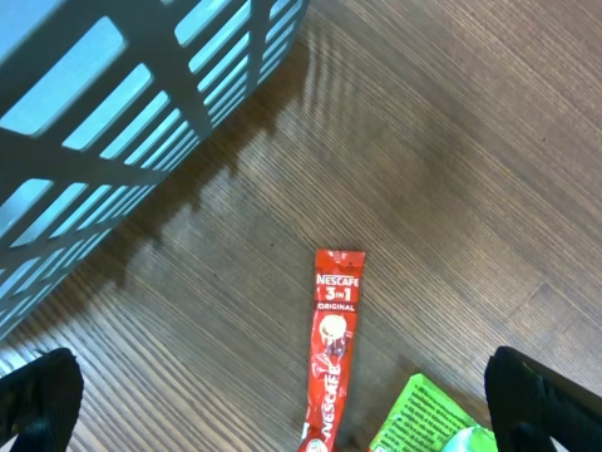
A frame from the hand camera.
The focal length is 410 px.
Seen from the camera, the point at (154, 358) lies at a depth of 11in.
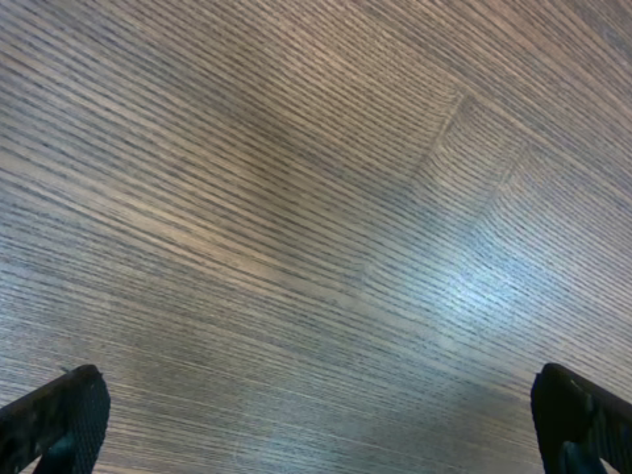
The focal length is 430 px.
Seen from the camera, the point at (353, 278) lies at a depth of 7in.
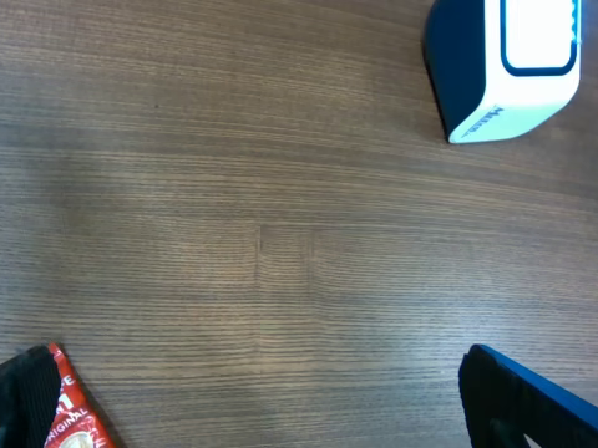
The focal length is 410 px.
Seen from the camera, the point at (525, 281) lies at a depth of 13in.
